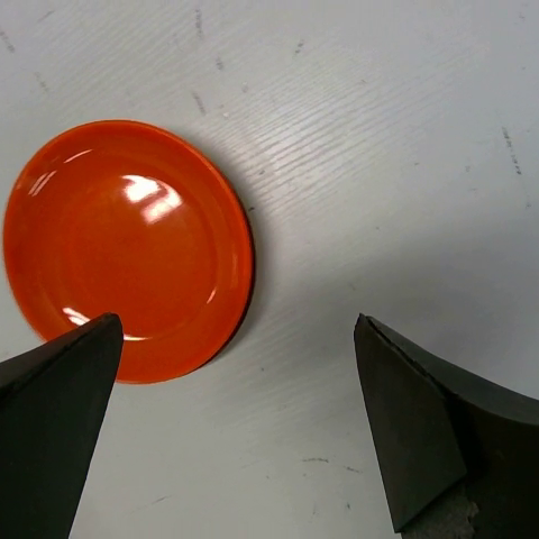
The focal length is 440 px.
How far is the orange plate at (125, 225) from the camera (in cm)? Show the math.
Real span ~ 15.0 cm
Edge pixels: (16, 183), (242, 312)
Span in the image = sqrt((242 - 16)**2 + (312 - 183)**2) = 260 px
Depth = focal length * real span / span in the image = 440 * 15.0 / 260 = 25.4 cm
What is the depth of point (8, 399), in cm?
8.1
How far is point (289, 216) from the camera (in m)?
0.26
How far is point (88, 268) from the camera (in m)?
0.27
